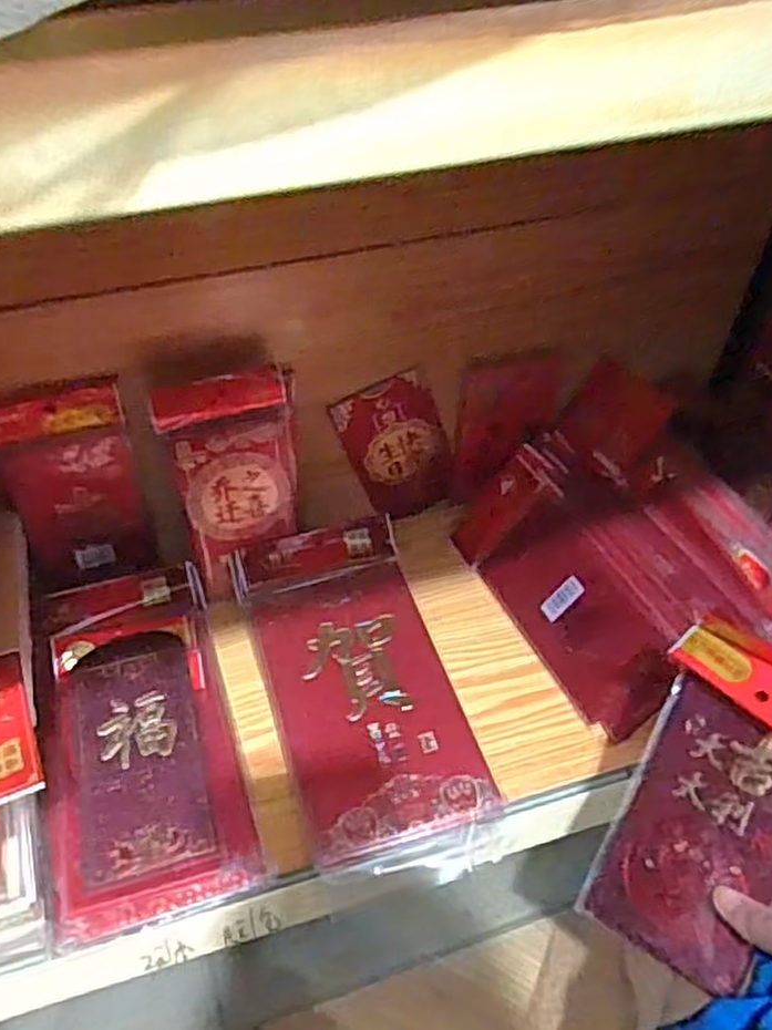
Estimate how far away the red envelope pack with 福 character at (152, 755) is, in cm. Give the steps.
Endpoints: (88, 585), (163, 917)
Actual size ≈ 24.7 cm
Apparent size = √((163 − 88)² + (917 − 585)²) = 340 px
Focal length ≈ 810 px
Depth = focal length × actual size / apparent size = 810 × 24.7 / 340 = 58.8 cm
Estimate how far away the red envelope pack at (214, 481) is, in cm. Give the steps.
Endpoints: (183, 381), (225, 595)
Actual size ≈ 17.3 cm
Apparent size = √((225 − 183)² + (595 − 381)²) = 218 px
Depth = focal length × actual size / apparent size = 810 × 17.3 / 218 = 64.3 cm
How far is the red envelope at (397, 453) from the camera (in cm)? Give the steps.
Endpoints: (372, 383), (426, 509)
Actual size ≈ 12.2 cm
Apparent size = √((426 − 372)² + (509 − 383)²) = 137 px
Depth = focal length × actual size / apparent size = 810 × 12.2 / 137 = 72.1 cm
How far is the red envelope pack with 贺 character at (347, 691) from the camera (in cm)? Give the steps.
Endpoints: (302, 533), (405, 843)
Actual size ≈ 24.7 cm
Apparent size = √((405 − 302)² + (843 − 533)²) = 327 px
Depth = focal length × actual size / apparent size = 810 × 24.7 / 327 = 61.2 cm
